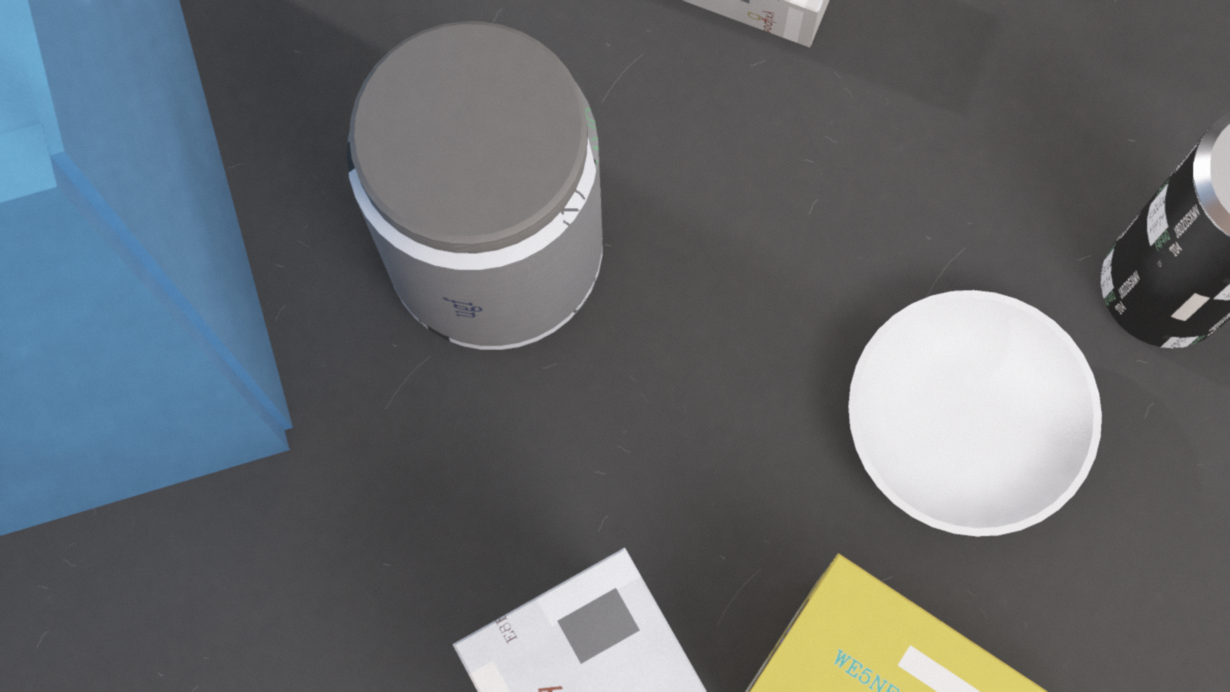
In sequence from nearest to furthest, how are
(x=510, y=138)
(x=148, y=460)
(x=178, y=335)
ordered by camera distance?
(x=178, y=335) → (x=510, y=138) → (x=148, y=460)

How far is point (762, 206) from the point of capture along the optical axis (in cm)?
75.1

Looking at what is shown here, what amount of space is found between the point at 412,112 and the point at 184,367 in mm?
115

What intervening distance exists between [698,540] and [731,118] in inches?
6.99

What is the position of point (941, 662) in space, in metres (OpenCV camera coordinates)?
(0.111, 0.108, 0.624)

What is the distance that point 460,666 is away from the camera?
0.703m

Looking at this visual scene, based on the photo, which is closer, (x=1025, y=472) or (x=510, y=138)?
(x=510, y=138)

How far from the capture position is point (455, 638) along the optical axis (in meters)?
0.706

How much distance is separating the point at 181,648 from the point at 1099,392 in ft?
1.231

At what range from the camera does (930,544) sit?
71.4 cm

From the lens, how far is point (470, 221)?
0.610m

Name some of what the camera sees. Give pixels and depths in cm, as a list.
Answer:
- jar (480, 183): 61.3 cm

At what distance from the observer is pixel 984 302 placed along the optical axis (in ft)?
2.356

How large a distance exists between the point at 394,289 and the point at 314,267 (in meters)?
0.034

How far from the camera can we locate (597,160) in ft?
2.088

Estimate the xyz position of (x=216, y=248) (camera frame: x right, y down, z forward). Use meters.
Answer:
(-0.143, -0.035, 0.657)

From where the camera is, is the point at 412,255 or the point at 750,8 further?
the point at 750,8

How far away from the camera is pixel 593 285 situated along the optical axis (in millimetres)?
736
